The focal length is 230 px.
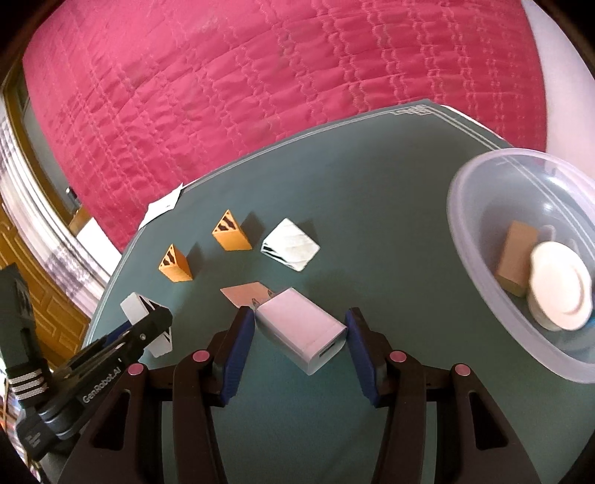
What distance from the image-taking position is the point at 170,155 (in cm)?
50.4

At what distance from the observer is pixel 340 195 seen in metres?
0.249

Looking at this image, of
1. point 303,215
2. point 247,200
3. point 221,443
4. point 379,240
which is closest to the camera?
point 221,443

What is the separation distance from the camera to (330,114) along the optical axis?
43.8 cm

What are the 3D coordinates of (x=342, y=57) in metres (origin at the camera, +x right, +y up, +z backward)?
(0.092, 0.405, -0.344)

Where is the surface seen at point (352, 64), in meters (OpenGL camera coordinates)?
(0.115, 0.395, -0.354)

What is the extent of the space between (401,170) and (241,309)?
233 mm

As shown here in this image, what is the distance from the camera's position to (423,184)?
21.0 cm

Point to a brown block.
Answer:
(517, 260)

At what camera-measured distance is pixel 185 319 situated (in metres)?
0.210

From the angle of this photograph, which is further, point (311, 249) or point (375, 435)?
point (311, 249)

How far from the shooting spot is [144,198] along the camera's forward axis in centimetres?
59.0

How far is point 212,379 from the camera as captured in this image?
0.225 ft

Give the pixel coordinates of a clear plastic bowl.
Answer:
(479, 282)

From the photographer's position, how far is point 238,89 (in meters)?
0.403

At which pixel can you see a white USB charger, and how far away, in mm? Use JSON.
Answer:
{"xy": [303, 329], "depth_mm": 110}

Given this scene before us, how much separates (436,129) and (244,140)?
40.8 cm

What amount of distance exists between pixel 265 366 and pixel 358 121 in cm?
44.6

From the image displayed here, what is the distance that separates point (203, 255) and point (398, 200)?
0.236m
